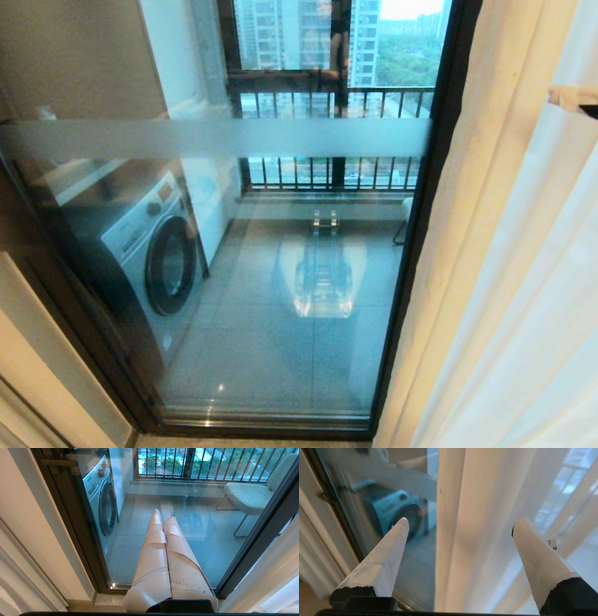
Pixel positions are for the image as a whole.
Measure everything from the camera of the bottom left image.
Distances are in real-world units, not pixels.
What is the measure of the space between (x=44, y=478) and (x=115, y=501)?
10.75 inches

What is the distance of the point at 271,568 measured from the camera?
621 mm

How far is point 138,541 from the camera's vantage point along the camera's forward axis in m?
0.834

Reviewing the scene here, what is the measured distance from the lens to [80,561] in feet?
2.800

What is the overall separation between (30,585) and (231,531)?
3.281 feet

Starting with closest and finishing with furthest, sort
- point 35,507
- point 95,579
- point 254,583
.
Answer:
point 35,507
point 254,583
point 95,579

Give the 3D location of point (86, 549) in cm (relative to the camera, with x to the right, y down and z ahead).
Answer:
(-34.7, 8.0, 80.5)

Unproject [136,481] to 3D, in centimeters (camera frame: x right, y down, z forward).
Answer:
(-5.5, -21.6, 59.4)

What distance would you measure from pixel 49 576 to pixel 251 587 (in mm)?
1054

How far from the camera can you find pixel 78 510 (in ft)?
2.061

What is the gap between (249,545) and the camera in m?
0.781

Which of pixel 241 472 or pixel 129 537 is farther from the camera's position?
pixel 129 537

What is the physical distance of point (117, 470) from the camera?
565mm

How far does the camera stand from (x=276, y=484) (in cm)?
56.1

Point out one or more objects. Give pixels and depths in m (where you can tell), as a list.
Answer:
- grey chair (247,494): 0.603 m
- stone sill (109,600): 1.173 m
- door glass (210,553)

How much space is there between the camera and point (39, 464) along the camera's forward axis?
1.612ft

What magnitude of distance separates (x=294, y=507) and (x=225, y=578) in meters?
0.582

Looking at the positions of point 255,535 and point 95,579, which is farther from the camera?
point 95,579
